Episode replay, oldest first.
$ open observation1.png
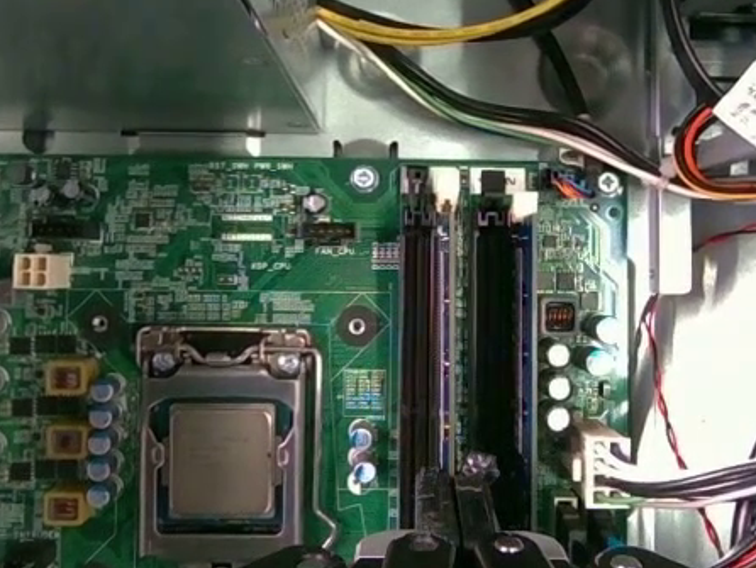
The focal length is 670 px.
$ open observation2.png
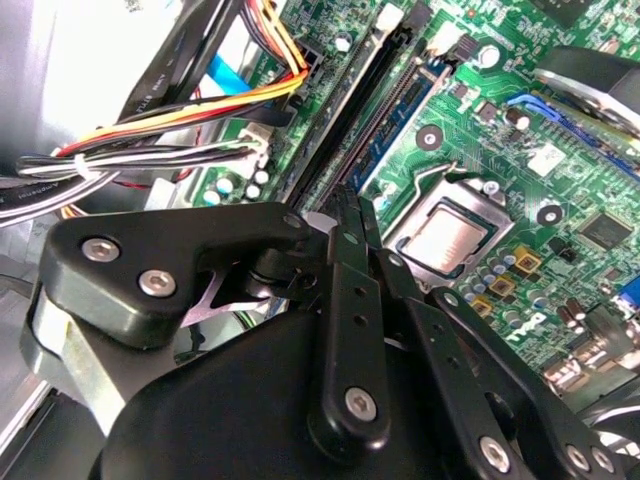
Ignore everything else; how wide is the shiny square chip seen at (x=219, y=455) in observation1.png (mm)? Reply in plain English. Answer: 29 mm or so.
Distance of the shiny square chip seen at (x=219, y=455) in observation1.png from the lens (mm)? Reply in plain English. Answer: That's 189 mm.
